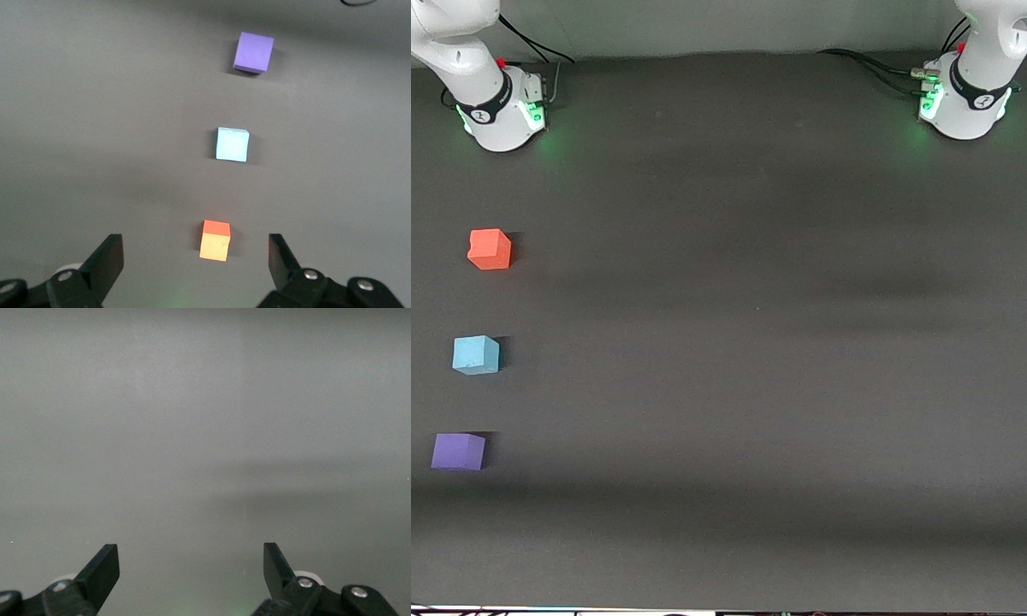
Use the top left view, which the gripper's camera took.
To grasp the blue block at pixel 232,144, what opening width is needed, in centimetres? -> Approximately 6.2 centimetres.
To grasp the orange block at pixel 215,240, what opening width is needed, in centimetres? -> Approximately 6.4 centimetres.
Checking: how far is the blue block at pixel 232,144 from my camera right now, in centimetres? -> Approximately 50.1 centimetres.
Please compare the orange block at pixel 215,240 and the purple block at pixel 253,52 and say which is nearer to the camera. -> The purple block.
